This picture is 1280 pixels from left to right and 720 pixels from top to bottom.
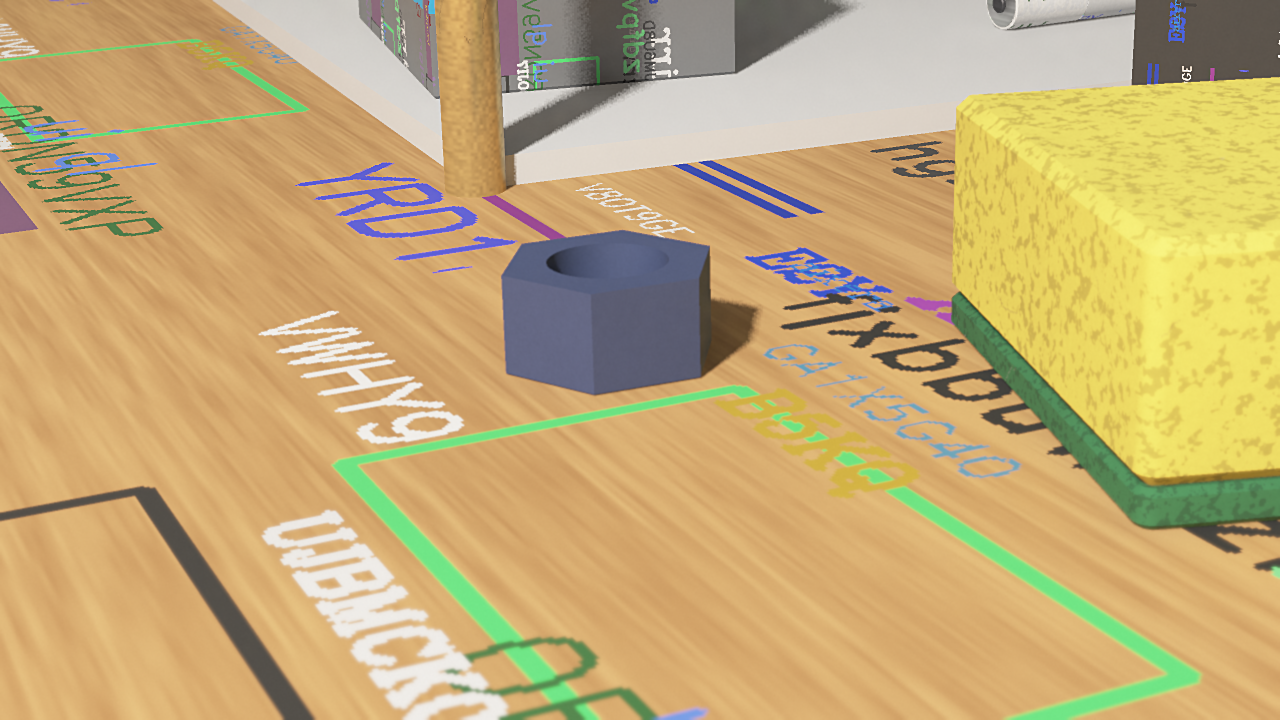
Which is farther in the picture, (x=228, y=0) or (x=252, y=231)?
(x=228, y=0)

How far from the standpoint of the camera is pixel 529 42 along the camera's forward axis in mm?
524

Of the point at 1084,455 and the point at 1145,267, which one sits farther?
the point at 1084,455

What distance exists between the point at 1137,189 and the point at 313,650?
5.07 inches

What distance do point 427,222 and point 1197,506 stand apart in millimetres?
202

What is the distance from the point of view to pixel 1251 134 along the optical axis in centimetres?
32.6

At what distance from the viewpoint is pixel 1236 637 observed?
25.7 cm

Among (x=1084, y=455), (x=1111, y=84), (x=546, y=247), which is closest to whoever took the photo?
(x=1084, y=455)

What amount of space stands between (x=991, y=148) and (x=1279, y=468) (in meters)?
0.077

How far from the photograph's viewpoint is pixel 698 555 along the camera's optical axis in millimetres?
283

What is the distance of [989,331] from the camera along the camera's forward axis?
0.349 m

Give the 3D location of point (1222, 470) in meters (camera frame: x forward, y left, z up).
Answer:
(0.285, -0.077, -0.015)

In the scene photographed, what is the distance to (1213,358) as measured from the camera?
10.98 inches

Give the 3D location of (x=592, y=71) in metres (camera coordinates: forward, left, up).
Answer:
(0.531, 0.012, 0.071)

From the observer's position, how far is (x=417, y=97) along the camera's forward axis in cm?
52.5

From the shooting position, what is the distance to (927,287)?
0.392m

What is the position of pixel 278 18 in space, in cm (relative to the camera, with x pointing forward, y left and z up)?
(63.4, 10.7, 10.1)

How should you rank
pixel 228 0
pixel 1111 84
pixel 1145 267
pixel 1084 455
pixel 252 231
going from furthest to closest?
pixel 228 0
pixel 1111 84
pixel 252 231
pixel 1084 455
pixel 1145 267

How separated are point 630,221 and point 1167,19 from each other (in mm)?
129

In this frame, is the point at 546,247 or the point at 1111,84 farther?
the point at 1111,84

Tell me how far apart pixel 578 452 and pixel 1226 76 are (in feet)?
0.705

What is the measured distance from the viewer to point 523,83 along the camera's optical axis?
52.7 centimetres

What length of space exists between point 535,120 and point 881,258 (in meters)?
0.119
